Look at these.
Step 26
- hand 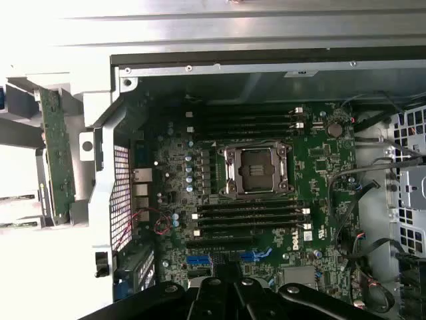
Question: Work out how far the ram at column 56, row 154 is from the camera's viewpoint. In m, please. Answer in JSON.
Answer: {"value_m": 0.310}

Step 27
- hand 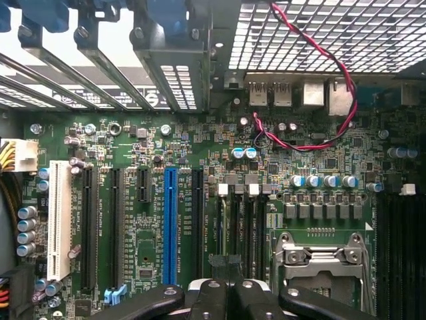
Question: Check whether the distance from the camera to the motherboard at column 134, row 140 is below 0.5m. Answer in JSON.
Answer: {"value": true}

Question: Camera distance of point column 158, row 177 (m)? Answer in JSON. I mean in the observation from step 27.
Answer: {"value_m": 0.204}

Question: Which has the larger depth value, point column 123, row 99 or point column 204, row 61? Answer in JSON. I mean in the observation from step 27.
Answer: {"value": "point column 123, row 99"}

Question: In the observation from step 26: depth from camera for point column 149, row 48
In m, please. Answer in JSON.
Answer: {"value_m": 0.381}

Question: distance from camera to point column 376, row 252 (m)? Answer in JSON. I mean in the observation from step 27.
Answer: {"value_m": 0.204}

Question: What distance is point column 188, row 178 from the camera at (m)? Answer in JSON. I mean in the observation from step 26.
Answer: {"value_m": 0.352}

